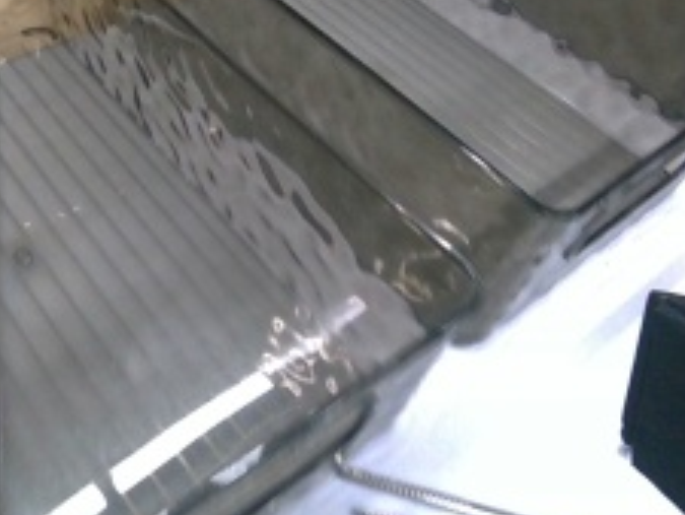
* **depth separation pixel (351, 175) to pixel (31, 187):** 6.3 centimeters
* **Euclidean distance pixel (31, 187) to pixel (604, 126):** 26.4 centimeters
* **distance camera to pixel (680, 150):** 23.4 centimeters
